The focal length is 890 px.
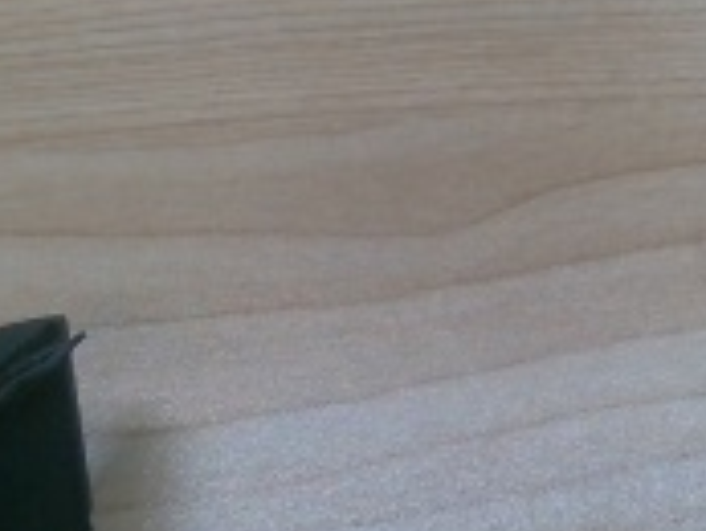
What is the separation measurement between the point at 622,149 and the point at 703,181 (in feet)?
0.039

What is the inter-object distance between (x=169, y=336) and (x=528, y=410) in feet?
0.151

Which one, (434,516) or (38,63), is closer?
(434,516)

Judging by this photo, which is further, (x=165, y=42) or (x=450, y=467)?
(x=165, y=42)

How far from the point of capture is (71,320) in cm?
11.6

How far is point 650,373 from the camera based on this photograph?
0.350 feet

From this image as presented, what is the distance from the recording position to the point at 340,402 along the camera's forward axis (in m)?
0.108

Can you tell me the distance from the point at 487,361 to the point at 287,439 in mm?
26

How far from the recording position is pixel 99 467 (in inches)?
4.22

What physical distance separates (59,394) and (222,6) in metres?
0.076

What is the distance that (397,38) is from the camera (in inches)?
5.21

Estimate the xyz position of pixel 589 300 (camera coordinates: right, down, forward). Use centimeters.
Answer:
(3.1, 0.4, 11.2)

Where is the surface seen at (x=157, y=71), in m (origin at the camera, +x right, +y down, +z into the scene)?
(-0.028, -0.028, 0.133)

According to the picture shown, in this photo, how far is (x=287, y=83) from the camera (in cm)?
13.0

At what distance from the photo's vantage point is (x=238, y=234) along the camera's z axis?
0.120 metres

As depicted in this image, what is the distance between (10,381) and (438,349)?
52 mm

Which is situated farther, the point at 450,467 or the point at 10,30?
the point at 10,30

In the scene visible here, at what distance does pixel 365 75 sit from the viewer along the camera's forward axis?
0.426ft

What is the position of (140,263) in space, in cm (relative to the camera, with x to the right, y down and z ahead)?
(-2.8, 0.0, 11.9)

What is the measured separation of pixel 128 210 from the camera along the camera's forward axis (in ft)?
0.403

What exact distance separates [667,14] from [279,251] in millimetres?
68
